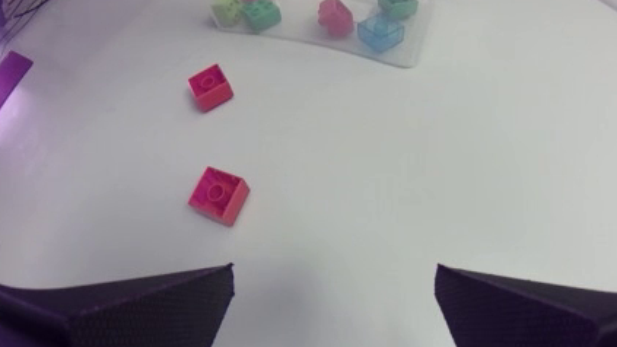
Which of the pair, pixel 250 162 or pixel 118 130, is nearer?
pixel 250 162

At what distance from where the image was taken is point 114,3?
1.494ft

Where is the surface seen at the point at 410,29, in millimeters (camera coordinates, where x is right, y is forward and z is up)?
(82, 248, 120)

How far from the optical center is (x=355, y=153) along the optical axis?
0.250 m

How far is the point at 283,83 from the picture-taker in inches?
11.54

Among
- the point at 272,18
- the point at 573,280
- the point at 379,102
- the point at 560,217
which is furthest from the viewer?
the point at 272,18

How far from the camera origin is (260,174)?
0.826ft

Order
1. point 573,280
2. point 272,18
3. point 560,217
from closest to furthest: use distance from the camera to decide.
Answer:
point 573,280, point 560,217, point 272,18

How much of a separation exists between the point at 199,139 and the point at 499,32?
1.093 feet

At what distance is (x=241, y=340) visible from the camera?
196 mm

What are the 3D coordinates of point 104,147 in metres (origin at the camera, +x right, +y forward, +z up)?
(-0.208, 0.292, 0.028)

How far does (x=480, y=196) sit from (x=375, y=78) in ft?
0.451

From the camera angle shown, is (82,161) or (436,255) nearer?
(436,255)

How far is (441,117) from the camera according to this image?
0.843 feet

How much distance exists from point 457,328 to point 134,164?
285 mm

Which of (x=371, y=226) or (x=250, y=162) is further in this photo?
(x=250, y=162)

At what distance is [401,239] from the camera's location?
214 mm

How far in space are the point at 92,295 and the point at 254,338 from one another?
0.545 ft

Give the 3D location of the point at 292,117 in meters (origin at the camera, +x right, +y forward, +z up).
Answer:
(-0.014, 0.273, 0.047)

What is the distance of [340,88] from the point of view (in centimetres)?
28.3

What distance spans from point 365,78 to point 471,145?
11.0 cm

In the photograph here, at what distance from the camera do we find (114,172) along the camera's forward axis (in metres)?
0.274
